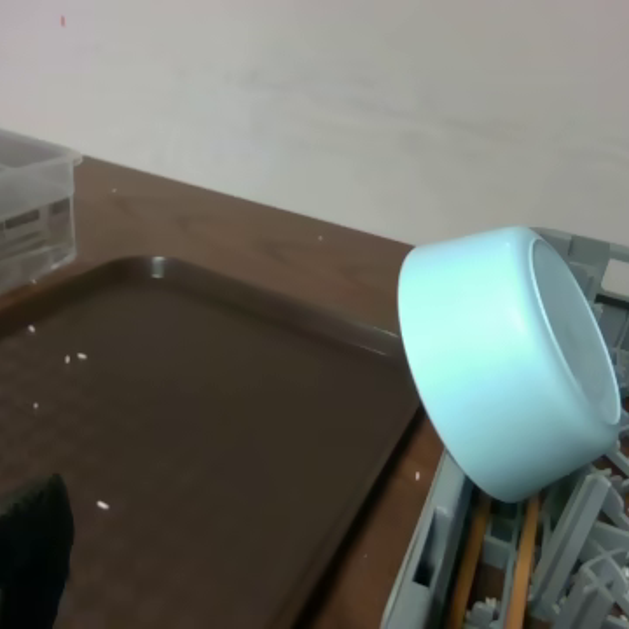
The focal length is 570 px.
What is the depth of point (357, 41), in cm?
57.9
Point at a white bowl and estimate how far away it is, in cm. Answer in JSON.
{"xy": [500, 329], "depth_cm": 20.2}
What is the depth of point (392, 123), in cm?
60.0
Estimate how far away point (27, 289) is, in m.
0.46
